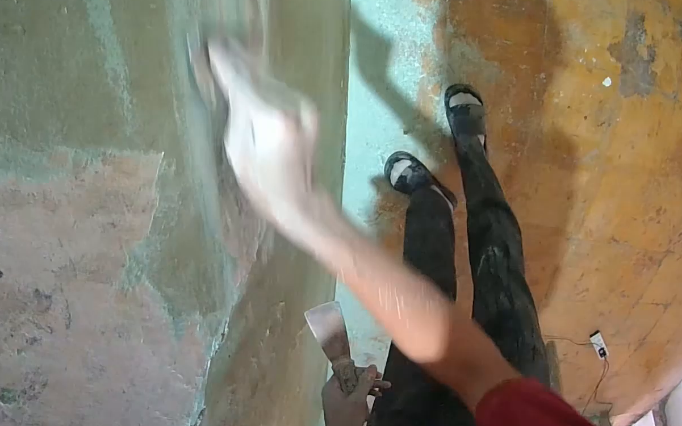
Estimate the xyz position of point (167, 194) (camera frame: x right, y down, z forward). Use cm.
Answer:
(-11.6, -1.2, 21.4)

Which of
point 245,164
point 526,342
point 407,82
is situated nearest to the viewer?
point 245,164

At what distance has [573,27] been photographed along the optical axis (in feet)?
2.42

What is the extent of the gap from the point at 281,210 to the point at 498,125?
2.978 feet

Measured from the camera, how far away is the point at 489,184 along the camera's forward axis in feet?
2.37

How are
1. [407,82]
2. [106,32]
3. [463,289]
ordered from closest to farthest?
[106,32], [463,289], [407,82]

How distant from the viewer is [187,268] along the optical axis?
25.5cm

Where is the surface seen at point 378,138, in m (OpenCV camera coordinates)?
(0.119, -0.229, 1.059)

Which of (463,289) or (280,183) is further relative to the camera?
(463,289)

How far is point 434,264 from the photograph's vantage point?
86.5cm

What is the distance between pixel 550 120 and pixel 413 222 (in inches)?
21.74

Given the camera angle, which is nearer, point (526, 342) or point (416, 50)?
point (526, 342)

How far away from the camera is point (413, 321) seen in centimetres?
31.0

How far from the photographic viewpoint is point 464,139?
93.5cm

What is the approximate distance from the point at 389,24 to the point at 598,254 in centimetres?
118.3

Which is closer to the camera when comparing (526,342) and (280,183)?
(280,183)

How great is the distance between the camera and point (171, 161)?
214 mm

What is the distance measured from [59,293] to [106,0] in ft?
0.49

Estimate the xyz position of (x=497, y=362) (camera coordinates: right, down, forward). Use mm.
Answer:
(158, 147, 299)

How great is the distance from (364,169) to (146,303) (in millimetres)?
954

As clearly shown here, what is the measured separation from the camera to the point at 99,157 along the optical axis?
5.67 inches

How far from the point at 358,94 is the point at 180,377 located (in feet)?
3.01

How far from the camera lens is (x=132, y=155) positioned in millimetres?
172
